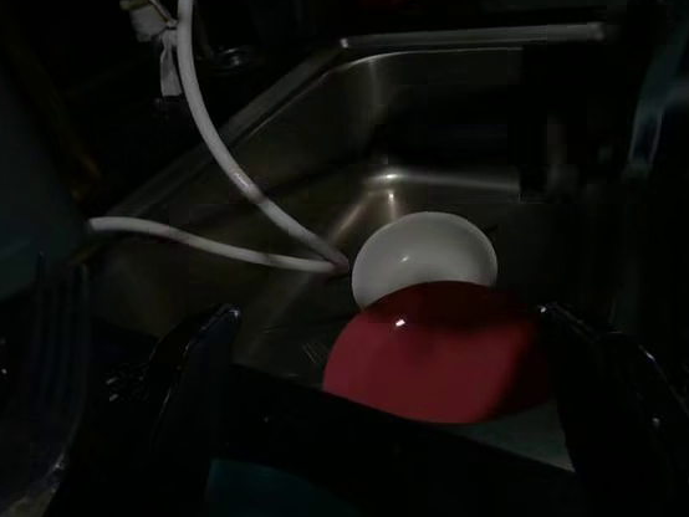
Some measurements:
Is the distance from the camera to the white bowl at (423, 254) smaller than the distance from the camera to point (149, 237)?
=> Nope.
